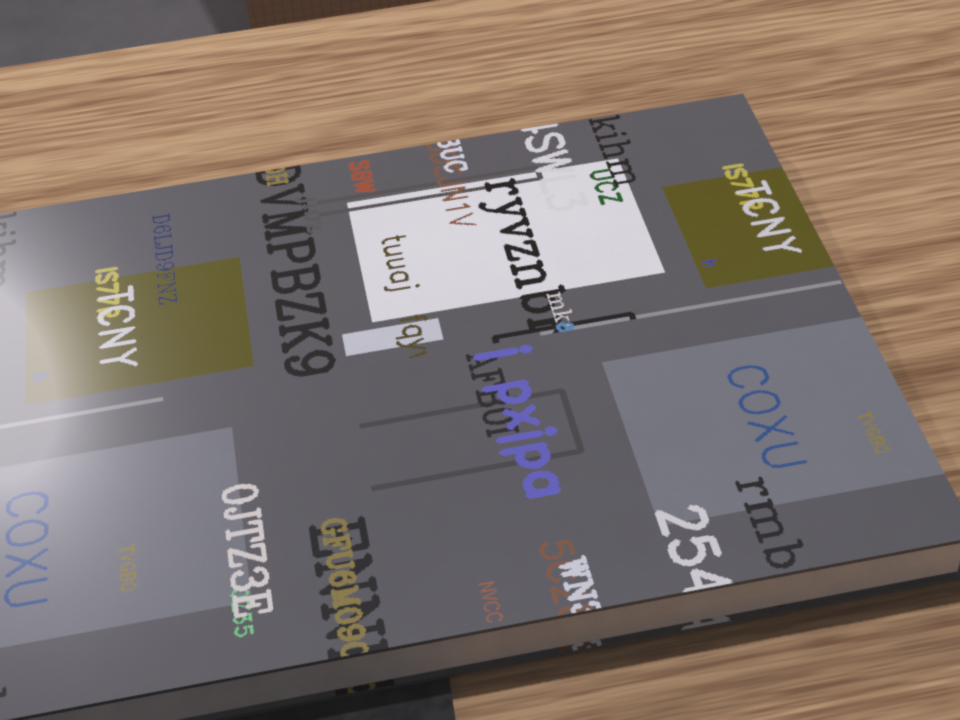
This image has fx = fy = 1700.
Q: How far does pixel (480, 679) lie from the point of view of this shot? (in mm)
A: 335 mm
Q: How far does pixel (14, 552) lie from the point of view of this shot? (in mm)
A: 347 mm
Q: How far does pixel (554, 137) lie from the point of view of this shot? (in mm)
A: 439 mm
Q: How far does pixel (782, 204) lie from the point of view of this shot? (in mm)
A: 414 mm
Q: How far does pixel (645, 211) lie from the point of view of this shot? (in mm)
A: 415 mm
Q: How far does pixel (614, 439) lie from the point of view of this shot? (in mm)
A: 360 mm
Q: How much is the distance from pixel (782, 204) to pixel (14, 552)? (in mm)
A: 197 mm
